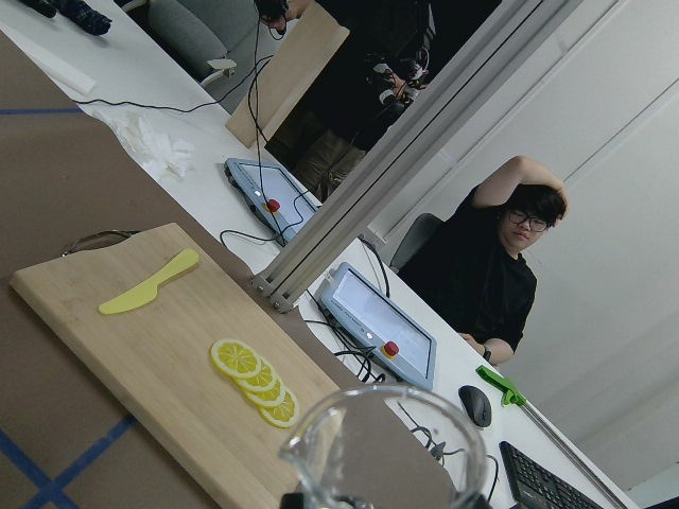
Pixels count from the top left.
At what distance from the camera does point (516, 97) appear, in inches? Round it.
About 90 inches from the camera.
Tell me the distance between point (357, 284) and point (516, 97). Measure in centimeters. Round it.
They're about 162 centimeters apart.
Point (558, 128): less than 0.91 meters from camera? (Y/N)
N
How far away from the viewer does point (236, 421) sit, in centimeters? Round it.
Roughly 49 centimeters from the viewpoint.
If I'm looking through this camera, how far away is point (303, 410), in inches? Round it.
22 inches.
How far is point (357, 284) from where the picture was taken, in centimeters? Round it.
About 111 centimeters.
